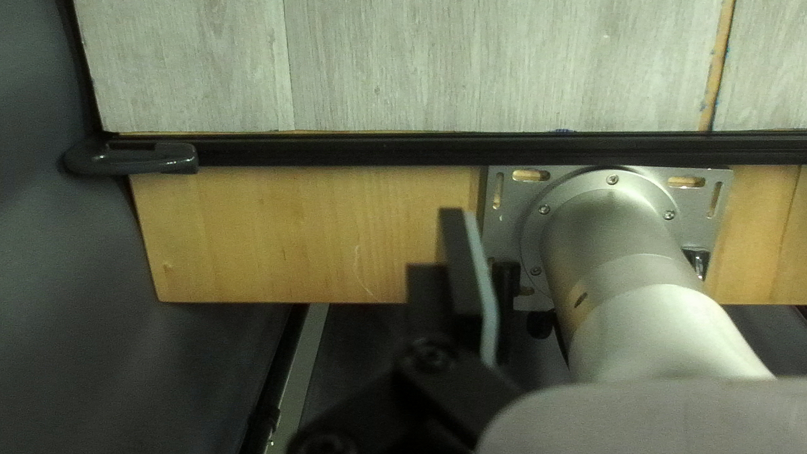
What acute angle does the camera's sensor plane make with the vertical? 64°
